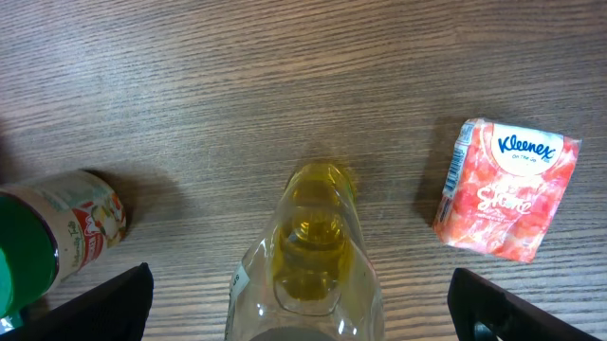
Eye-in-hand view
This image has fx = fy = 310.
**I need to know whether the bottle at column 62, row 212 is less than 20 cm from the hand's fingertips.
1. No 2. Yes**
2

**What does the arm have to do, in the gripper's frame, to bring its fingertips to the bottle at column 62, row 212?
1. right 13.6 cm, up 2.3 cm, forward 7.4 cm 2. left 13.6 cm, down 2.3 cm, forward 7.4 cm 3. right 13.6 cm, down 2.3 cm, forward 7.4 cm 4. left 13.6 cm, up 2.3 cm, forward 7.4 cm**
2

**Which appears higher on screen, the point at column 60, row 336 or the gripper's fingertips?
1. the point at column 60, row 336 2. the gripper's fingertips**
2

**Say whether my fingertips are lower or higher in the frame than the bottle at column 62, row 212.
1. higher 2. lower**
2

